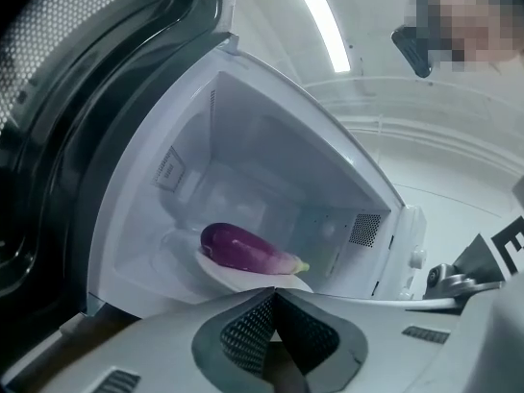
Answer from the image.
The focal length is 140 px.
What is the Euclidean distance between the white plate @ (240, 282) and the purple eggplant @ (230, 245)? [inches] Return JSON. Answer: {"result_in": 1.5}
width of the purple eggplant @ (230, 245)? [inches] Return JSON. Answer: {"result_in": 1.5}
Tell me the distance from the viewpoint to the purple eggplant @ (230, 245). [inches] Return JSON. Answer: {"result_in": 5.4}
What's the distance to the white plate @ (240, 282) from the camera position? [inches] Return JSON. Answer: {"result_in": 5.2}
